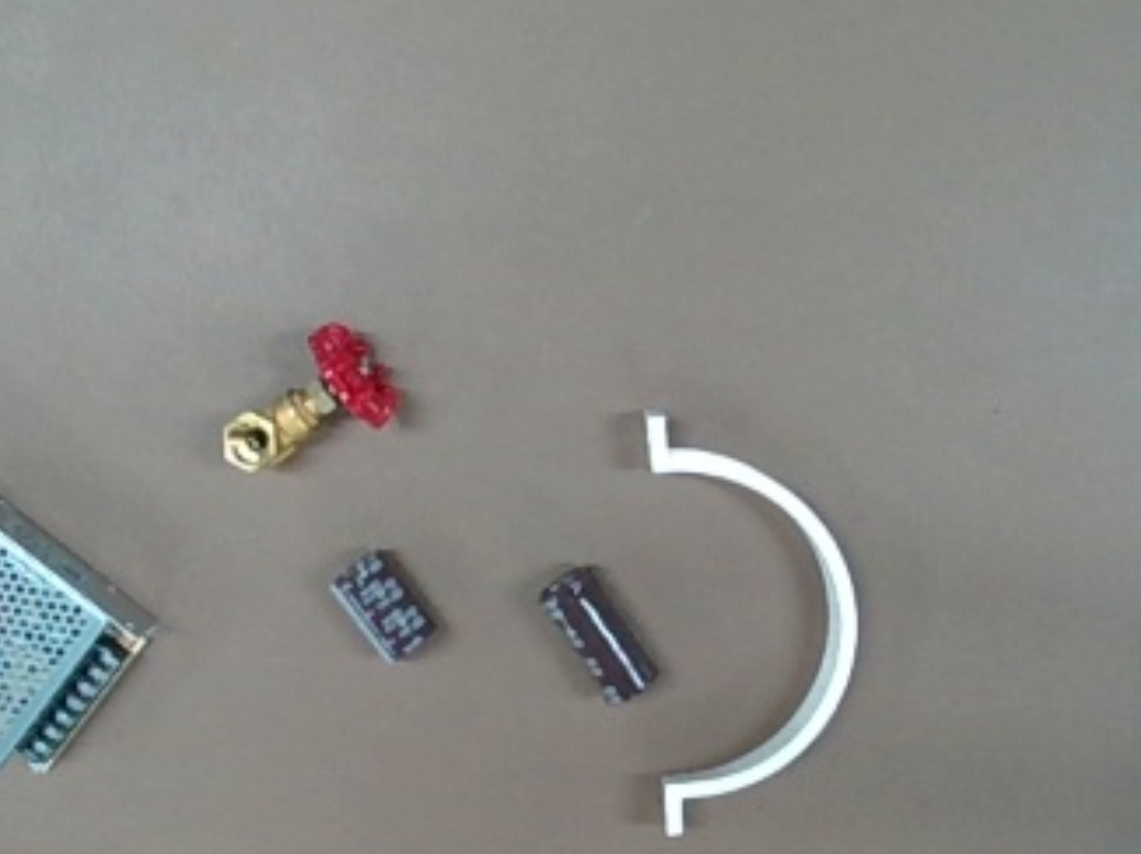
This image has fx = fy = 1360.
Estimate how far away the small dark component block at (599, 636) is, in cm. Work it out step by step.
Real size ≈ 6.5 cm
Edge pixels: (563, 576), (635, 696)
Apparent size = √((635 - 563)² + (696 - 576)²) = 140 px
Depth = focal length · real size / apparent size = 1360 · 6.5 / 140 = 63.1 cm
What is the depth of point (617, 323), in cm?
62.3
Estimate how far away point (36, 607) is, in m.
0.618
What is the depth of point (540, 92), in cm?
60.6
